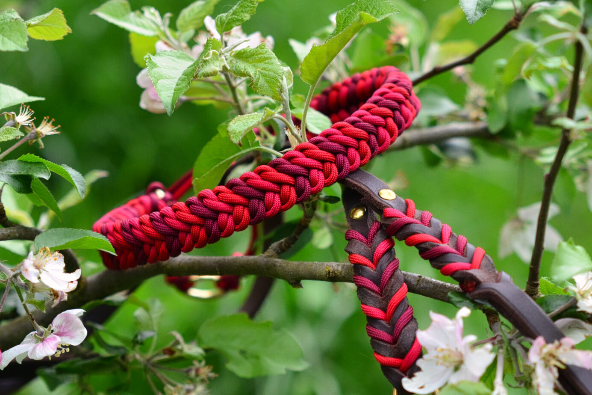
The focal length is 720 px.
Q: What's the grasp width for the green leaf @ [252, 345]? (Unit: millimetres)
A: 33 millimetres
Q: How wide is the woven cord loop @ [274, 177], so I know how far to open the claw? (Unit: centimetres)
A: 2.1 centimetres
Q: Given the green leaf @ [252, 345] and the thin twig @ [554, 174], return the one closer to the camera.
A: the thin twig
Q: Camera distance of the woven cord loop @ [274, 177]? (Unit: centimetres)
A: 30.8 centimetres
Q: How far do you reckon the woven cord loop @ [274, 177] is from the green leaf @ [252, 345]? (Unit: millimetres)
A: 141 millimetres
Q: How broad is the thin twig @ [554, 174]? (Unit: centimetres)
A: 0.5 centimetres
